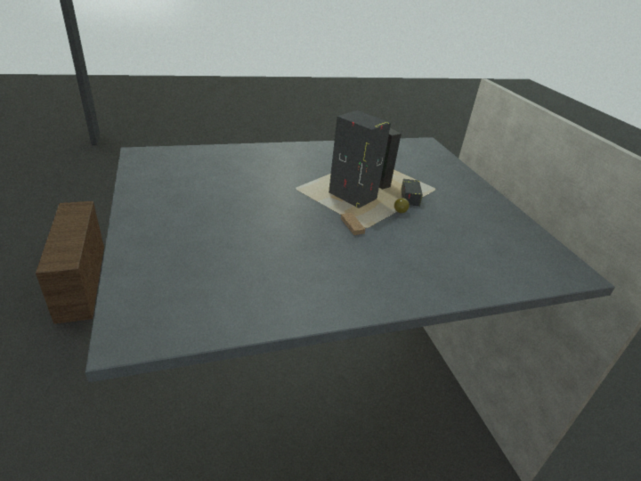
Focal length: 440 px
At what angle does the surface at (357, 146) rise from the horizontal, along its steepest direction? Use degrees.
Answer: 90
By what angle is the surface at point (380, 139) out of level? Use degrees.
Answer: 90
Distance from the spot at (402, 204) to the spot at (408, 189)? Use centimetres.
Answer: 8
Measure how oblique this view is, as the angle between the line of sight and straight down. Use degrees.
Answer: 55
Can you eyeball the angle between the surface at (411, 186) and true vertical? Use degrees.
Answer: 90
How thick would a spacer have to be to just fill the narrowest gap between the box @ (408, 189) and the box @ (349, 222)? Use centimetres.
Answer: 17
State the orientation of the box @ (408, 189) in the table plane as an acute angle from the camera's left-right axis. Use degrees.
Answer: 86
